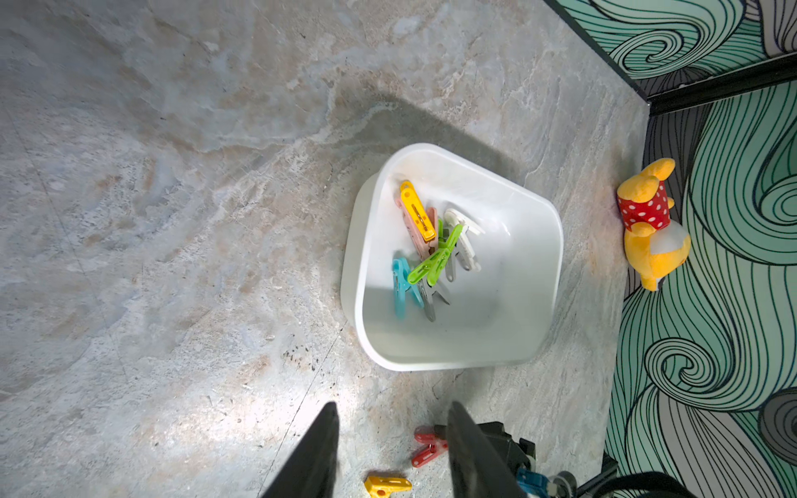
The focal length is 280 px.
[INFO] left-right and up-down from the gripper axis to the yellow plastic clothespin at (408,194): 1.4 cm right; 1.8 cm up
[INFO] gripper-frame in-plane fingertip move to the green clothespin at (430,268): 3.7 cm right; 5.0 cm down
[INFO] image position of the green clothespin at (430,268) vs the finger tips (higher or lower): Higher
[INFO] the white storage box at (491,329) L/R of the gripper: Right
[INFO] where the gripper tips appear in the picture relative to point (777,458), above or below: Above
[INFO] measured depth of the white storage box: 35.5 cm
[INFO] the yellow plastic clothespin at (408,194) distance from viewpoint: 25.6 cm
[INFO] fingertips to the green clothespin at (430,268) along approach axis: 18.0 cm
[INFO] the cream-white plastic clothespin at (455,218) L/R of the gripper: Right
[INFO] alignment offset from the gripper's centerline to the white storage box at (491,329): 12.5 cm right; 15.2 cm down
